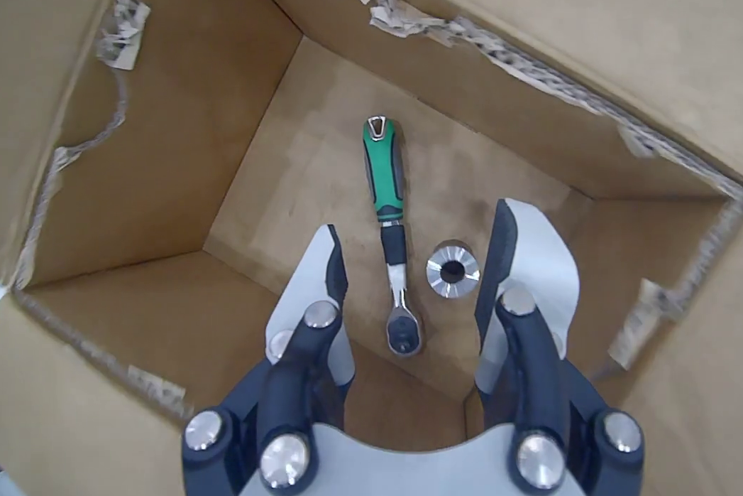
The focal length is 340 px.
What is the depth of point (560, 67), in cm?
13.5
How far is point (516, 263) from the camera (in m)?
0.089
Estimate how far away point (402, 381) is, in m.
0.300
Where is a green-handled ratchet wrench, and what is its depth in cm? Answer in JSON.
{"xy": [380, 137], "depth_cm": 28.1}
